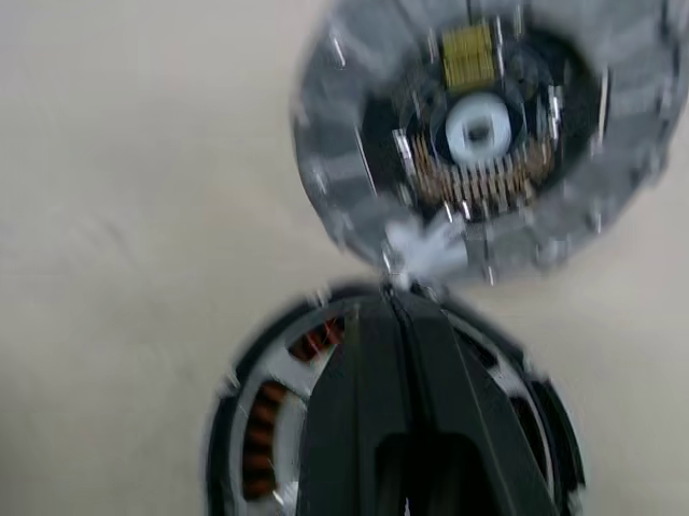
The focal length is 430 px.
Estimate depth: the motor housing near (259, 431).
10.6 centimeters

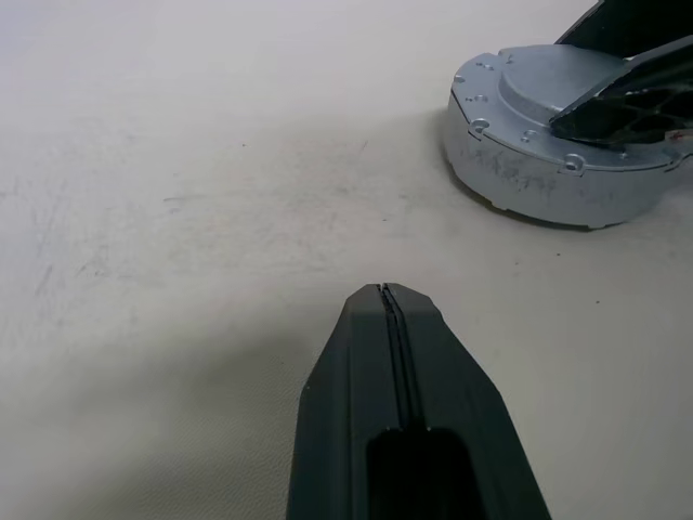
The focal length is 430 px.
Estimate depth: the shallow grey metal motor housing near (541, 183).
14.4 centimeters

